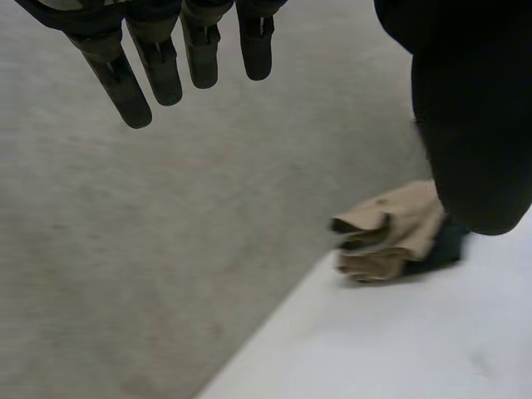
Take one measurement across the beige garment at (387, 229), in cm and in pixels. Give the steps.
True size ≈ 14.6 cm
Edge pixels: (374, 198), (403, 266)
Apparent size = √((403 - 374)² + (266 - 198)²) = 74 px
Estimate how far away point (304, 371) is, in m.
0.519
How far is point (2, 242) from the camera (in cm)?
54.4
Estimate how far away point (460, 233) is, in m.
0.554
